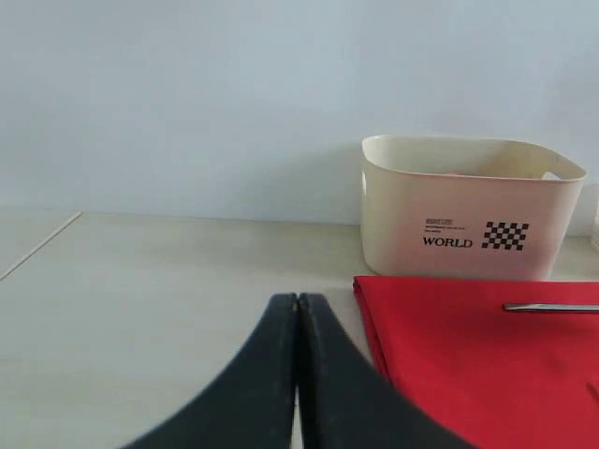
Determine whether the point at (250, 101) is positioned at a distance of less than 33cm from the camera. no
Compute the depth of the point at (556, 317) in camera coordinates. Estimated at 48.0cm.
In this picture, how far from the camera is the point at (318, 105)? Its depth is about 63.8cm.
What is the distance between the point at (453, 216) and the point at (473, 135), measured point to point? 18.7cm
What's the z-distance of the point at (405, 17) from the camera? 59.0cm or so.
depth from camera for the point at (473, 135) It's 65.4cm away.
